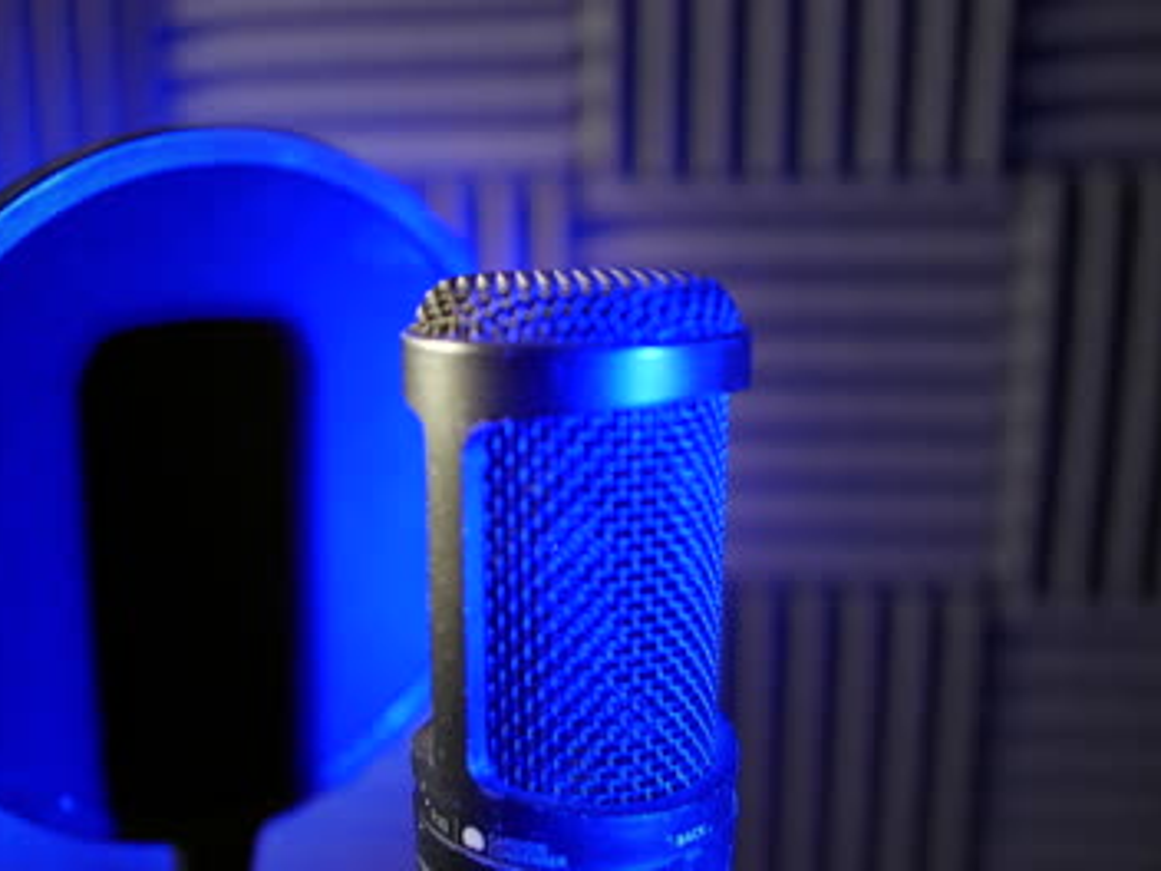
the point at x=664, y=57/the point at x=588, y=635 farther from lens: The point at x=664, y=57.
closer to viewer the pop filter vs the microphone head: The microphone head.
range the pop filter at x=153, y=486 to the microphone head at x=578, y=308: 12.2 centimetres.
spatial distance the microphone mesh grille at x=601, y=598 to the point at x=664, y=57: 18.3 centimetres.
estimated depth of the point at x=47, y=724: 29.7 centimetres.
